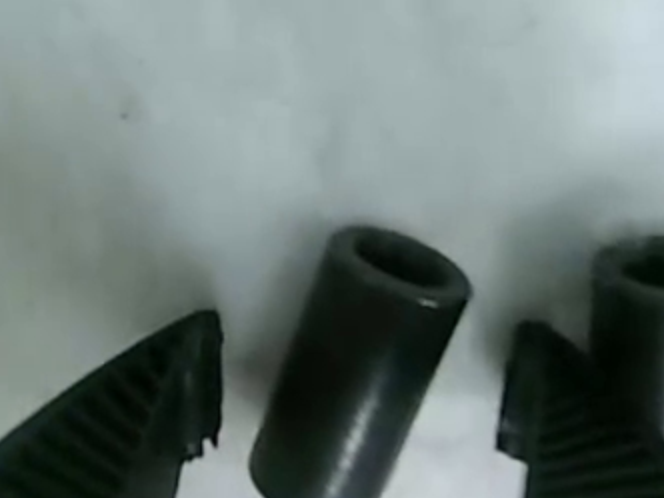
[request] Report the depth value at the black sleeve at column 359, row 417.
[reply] 11.6 cm
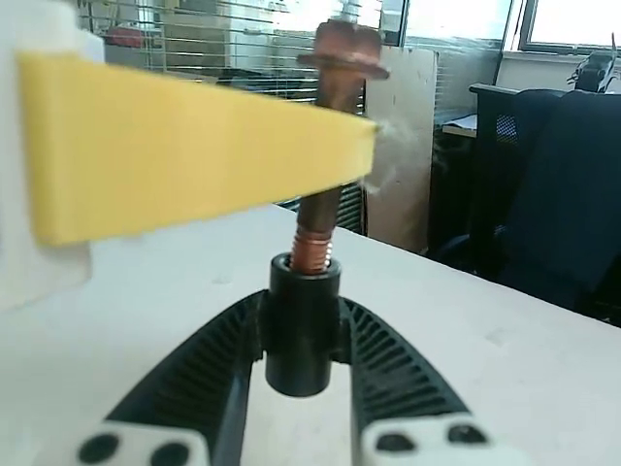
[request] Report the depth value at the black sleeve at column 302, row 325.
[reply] 12.6 cm
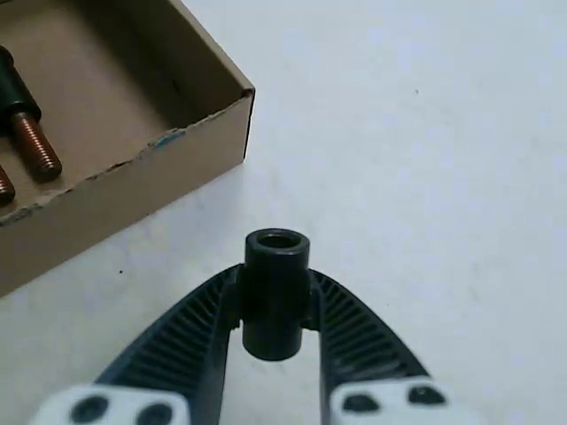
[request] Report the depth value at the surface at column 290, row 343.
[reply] 12.7 cm
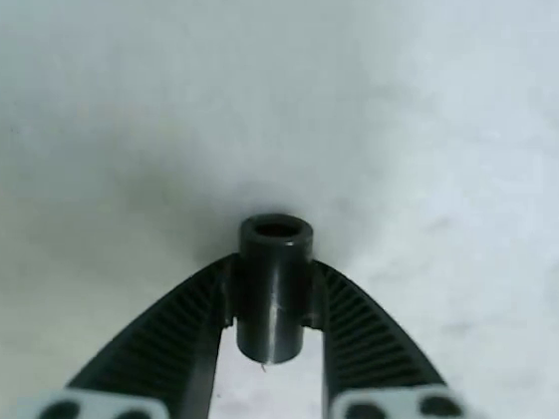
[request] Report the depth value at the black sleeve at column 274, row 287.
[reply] 11.9 cm
